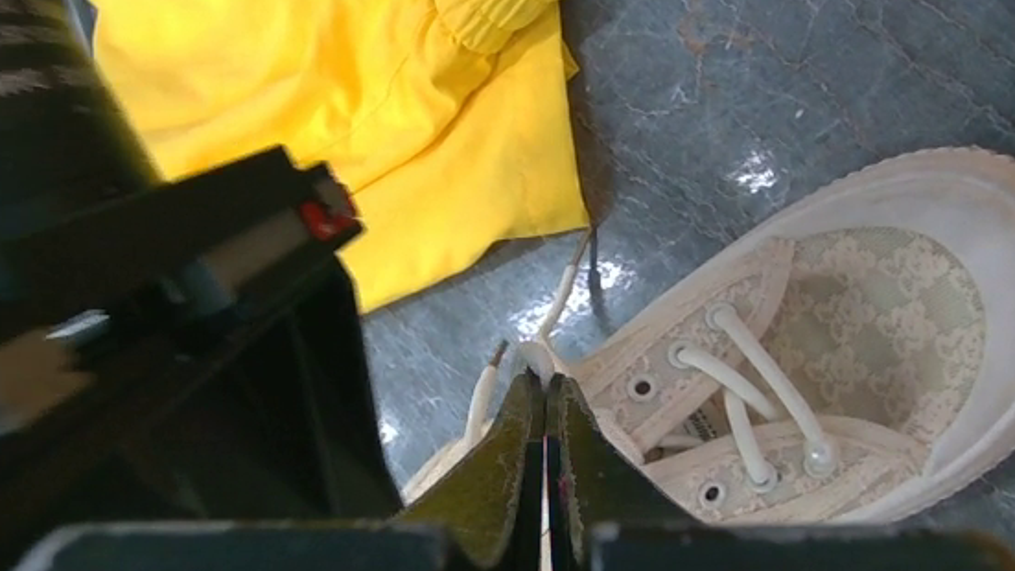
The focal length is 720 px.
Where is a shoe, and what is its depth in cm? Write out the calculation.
Location: (863, 356)
Edges: (770, 219), (916, 511)
Span in pixels = √((916 - 770)² + (511 - 219)²) = 326 px
Actual span ≈ 9.2 cm
Depth = focal length × actual span / span in pixels = 720 × 9.2 / 326 = 20.3 cm
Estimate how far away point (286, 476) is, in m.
0.14
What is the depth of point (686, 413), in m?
0.20
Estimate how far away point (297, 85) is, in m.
0.32
